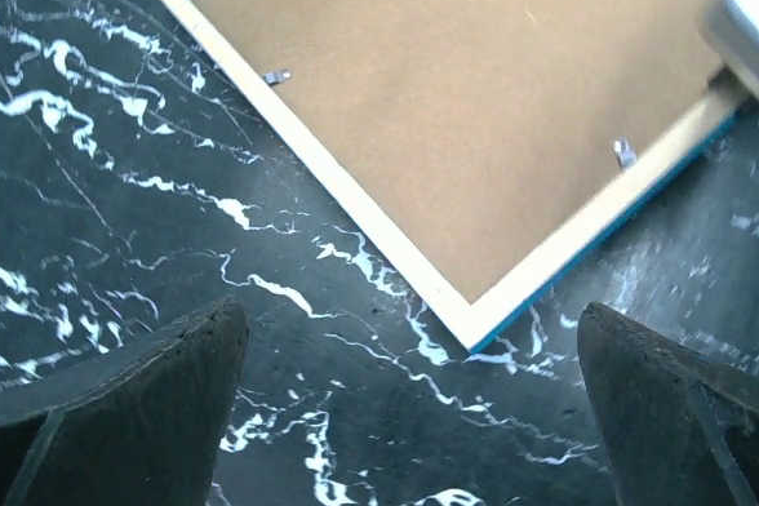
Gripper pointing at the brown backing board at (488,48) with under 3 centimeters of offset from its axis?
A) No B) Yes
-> A
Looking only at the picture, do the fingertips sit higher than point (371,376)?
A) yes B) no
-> A
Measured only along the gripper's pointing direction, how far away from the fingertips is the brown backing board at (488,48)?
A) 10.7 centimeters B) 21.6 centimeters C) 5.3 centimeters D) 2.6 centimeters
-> B
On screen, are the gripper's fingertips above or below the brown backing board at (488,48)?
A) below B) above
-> A
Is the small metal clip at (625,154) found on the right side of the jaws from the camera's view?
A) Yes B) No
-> A
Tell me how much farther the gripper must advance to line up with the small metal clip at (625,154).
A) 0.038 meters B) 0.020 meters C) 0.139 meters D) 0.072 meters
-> C
